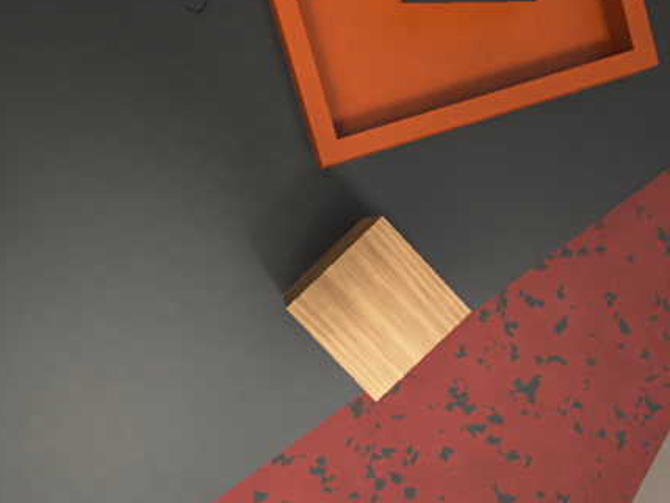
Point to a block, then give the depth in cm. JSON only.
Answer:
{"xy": [374, 304], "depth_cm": 22.8}

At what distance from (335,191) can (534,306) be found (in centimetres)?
9.0

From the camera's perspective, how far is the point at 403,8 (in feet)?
0.869

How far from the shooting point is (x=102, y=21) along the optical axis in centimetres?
25.7

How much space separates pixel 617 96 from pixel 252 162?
0.140 m

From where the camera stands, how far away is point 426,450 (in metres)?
0.278

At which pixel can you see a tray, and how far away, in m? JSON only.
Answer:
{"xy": [434, 43], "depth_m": 0.267}

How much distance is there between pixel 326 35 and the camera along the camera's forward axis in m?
0.262

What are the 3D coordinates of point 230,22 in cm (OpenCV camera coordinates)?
(-3.8, -8.3, 26.1)

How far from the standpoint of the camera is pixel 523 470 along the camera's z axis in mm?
283

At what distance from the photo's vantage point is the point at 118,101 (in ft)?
0.847

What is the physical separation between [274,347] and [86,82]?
119mm

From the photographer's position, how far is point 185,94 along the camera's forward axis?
0.261m

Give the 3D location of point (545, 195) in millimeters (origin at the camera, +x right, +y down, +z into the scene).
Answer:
(80, -21, 276)

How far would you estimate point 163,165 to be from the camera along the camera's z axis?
0.855ft

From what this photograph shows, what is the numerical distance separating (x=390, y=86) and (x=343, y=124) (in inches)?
0.86
